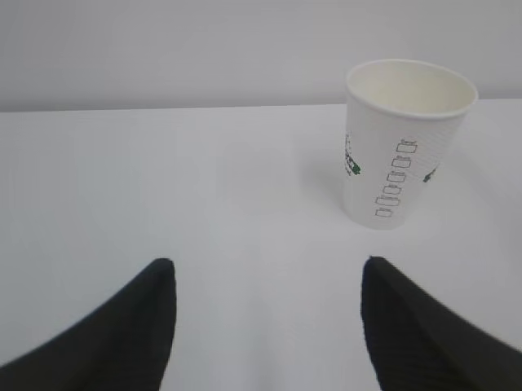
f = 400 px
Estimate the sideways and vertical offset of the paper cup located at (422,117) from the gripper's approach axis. It's 96 millimetres right and 21 millimetres up in the gripper's frame.
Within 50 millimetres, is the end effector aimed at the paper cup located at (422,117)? no
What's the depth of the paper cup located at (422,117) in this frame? It's 247 millimetres away.
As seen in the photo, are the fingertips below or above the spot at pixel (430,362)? The fingertips appear above the spot at pixel (430,362) in the photo.
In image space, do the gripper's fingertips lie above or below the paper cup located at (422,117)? The gripper's fingertips appear below the paper cup located at (422,117) in the shot.
